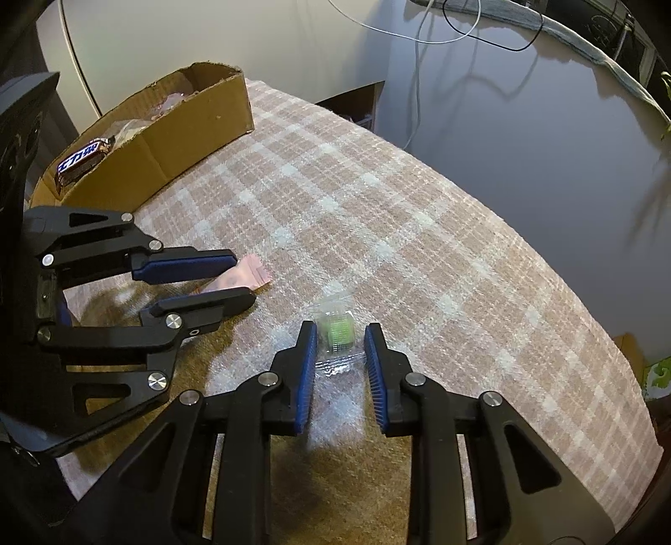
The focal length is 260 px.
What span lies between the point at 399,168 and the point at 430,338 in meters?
0.127

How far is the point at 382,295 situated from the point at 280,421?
0.091 meters

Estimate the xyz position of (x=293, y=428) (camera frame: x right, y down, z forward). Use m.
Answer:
(-0.012, 0.043, 0.060)

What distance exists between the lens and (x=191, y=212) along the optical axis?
0.170 meters

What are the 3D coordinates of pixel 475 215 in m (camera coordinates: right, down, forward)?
(0.096, -0.039, 0.162)

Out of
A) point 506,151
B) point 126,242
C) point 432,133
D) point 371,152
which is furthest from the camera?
point 432,133

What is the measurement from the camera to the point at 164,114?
138 millimetres

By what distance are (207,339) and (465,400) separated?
0.127 meters

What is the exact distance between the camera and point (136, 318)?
0.131 metres

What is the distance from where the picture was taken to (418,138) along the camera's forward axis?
610 millimetres

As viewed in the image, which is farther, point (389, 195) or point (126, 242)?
point (389, 195)

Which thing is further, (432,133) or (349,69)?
(432,133)

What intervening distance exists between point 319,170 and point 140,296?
0.159m

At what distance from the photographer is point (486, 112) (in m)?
0.406

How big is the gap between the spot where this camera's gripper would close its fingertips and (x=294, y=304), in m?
0.032

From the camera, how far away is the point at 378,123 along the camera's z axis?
0.679m

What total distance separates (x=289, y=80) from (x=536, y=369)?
564 millimetres

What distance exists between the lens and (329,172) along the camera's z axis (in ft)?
0.599

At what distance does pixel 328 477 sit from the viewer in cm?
9.4

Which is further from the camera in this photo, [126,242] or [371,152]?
[371,152]

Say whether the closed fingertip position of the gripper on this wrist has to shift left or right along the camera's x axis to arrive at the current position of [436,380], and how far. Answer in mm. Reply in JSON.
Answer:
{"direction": "right", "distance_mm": 47}

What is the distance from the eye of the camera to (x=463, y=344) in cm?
12.2

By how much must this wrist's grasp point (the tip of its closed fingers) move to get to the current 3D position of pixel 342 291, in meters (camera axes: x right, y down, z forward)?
(0.001, -0.025, 0.010)

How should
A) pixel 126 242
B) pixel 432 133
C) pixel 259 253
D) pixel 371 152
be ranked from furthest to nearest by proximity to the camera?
pixel 432 133 → pixel 371 152 → pixel 259 253 → pixel 126 242

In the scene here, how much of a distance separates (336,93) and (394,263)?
545 millimetres

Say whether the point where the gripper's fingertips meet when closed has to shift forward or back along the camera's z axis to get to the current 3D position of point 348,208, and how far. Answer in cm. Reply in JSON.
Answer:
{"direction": "forward", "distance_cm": 3.6}

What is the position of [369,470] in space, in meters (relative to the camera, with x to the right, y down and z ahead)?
(0.015, 0.095, 0.095)
